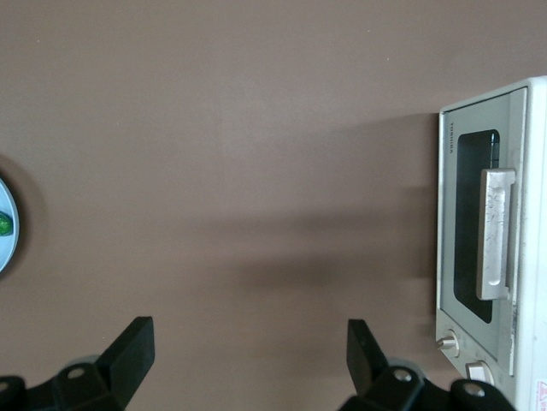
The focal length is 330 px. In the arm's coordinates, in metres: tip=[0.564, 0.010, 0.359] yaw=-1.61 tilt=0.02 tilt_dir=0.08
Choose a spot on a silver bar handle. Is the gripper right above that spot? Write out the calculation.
Silver bar handle: at (497, 180)
Going straight down, the gripper lands at: (272, 213)
Offset right in the picture: about 0.225 m
Offset up in the picture: about 0.054 m
Picture right, in the arm's axes = (cos(yaw), sin(yaw)) = (cos(-1.61), sin(-1.61)) = (-0.039, -0.999)
Picture up, in the arm's axes = (-sin(yaw), cos(yaw)) = (0.999, -0.039)
Move = offset right * picture right + offset up * picture up = 0.225 * (-0.039, -0.999) + 0.054 * (0.999, -0.039) = (0.045, -0.227) m
Goal = tip + move = (0.564, 0.010) + (0.045, -0.227) = (0.609, -0.217) m
Length of the move = sqrt(0.045^2 + (-0.227)^2) = 0.231 m
Lined up (within 0.02 m)? 0.231 >= 0.02, so no
